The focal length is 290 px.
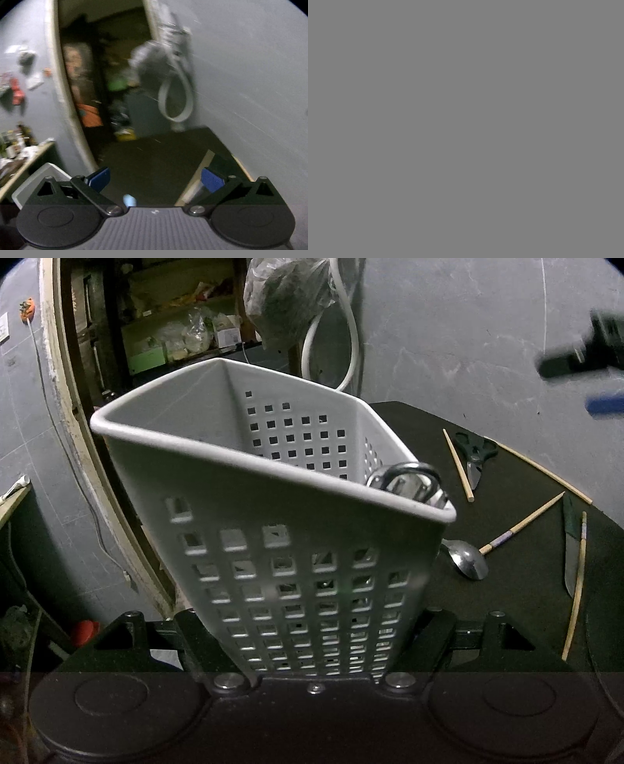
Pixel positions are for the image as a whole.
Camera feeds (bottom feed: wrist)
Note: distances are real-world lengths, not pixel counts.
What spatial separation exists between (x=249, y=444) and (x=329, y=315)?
720 mm

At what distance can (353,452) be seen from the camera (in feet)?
0.498

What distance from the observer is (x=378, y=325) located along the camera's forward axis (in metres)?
0.607

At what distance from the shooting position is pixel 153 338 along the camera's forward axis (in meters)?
1.419

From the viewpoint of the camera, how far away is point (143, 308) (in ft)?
4.058

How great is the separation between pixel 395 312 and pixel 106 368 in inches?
55.85

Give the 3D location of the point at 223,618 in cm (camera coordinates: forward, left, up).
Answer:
(8.1, 2.8, -2.8)

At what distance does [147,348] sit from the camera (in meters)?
1.440

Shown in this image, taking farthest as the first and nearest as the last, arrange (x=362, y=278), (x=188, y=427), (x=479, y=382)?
(x=362, y=278) → (x=479, y=382) → (x=188, y=427)

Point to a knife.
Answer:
(569, 553)

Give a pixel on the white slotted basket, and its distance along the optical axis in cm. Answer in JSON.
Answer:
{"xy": [249, 538], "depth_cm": 6.4}

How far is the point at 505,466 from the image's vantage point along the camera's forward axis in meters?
0.369

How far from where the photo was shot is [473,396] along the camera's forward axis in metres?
0.447

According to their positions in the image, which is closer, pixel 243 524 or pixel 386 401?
pixel 243 524

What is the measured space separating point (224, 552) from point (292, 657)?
51mm

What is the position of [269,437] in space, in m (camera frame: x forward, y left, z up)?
(0.149, 0.025, 0.047)

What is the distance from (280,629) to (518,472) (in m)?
0.429

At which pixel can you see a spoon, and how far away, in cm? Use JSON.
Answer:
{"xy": [465, 562], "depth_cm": 22.3}

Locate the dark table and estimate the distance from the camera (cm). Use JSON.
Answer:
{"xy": [515, 569], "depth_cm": 22.1}

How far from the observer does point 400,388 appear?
63.9cm

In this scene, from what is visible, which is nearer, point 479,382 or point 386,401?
point 479,382
